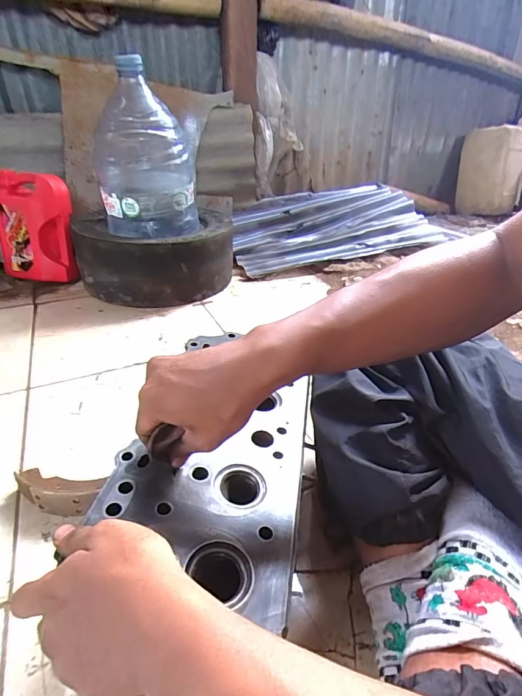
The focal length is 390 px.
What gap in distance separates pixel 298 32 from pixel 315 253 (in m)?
0.744

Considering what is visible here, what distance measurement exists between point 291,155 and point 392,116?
1.818 ft

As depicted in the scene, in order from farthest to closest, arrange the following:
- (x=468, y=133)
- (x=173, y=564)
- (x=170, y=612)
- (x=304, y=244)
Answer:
(x=468, y=133), (x=304, y=244), (x=173, y=564), (x=170, y=612)

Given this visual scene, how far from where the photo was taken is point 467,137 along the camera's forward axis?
2.009 m

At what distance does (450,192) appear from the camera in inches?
84.31

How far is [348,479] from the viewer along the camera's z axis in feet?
1.232

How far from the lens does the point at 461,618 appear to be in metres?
0.280

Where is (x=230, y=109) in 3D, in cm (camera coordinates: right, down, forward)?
(-9.9, -77.8, 127.1)

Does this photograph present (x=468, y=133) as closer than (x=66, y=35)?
No

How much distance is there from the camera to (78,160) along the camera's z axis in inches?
45.89

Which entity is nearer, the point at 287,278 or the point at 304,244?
the point at 287,278

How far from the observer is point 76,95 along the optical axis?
1.127 m

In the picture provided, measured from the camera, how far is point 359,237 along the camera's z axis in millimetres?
1462

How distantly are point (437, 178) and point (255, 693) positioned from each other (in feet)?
7.787

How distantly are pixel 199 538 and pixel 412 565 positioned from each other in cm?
19.0

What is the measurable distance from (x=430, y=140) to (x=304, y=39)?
904 millimetres

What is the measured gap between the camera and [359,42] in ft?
4.798

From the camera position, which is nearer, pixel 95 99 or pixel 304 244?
pixel 95 99

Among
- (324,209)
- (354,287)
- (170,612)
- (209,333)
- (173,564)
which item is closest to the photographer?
(170,612)

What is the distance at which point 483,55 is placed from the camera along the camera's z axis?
1810 millimetres

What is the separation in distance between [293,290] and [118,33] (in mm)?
870

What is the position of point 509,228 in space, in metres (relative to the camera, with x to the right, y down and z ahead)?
(0.206, -0.099, 0.323)

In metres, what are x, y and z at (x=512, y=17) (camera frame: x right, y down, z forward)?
(1.178, -1.547, 1.825)
